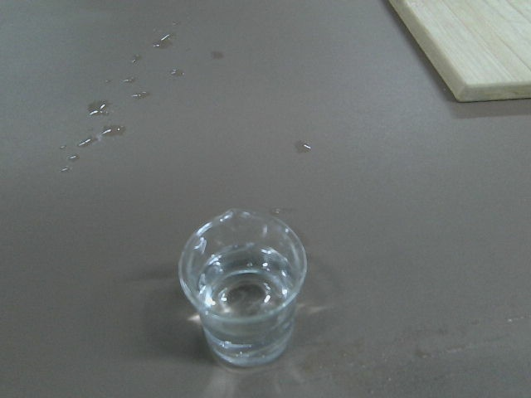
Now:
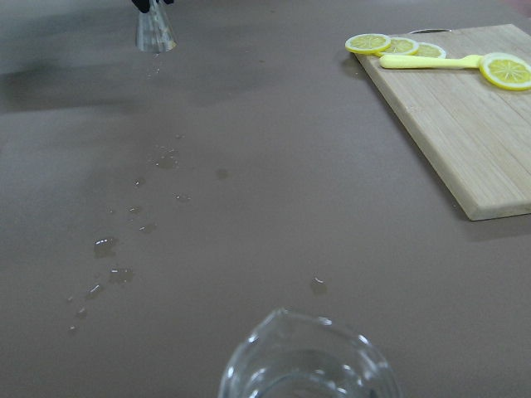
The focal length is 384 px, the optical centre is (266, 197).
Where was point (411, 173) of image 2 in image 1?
[405, 62]
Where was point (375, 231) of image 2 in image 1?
[363, 107]
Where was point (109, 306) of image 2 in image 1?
[100, 153]
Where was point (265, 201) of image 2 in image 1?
[258, 79]
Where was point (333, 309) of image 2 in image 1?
[313, 167]
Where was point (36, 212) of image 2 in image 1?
[33, 78]
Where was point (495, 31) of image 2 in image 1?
out of view
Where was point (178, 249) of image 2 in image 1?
[169, 112]
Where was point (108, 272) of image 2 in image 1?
[100, 127]
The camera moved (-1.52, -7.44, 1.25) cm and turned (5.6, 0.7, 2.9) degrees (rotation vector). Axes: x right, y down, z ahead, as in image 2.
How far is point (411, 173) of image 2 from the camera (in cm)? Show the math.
In image 1: (405, 62)
Lens distortion: small
Corrected for the turn = (405, 62) rotated by (-5.6, -0.7, -2.9) degrees = (390, 97)
Shift in y = 97 - 173 = -76 px
Pixels from centre = 97 - 197 = -100 px
Depth = (focal length · move down - pixels from centre · move ahead) / shift = (384 · (-7.44) - (-100) · 1.25) / (-76) = (-2856.96 - (-125)) / (-76) = -2731.96 / (-76) = 35.9 cm
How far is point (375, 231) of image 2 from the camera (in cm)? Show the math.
In image 1: (363, 107)
Lens distortion: small
Corrected for the turn = (363, 107) rotated by (-5.6, -0.7, -2.9) degrees = (353, 141)
Shift in y = 141 - 231 = -90 px
Pixels from centre = 141 - 197 = -56 px
Depth = (focal length · move down - pixels from centre · move ahead) / shift = (384 · (-7.44) - (-56) · 1.25) / (-90) = (-2856.96 - (-70)) / (-90) = -2786.96 / (-90) = 31.0 cm
